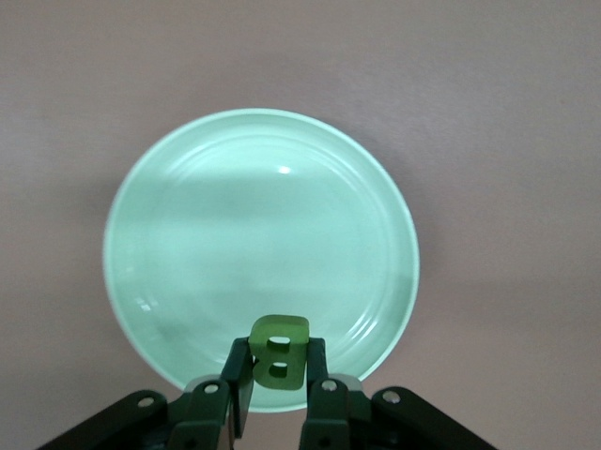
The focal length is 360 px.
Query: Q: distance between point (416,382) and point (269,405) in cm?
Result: 10.8cm
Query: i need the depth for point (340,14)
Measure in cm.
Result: 22.1cm
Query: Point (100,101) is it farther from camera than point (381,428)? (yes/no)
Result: yes
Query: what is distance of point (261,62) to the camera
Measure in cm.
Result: 22.8cm
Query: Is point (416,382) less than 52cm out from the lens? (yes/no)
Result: yes
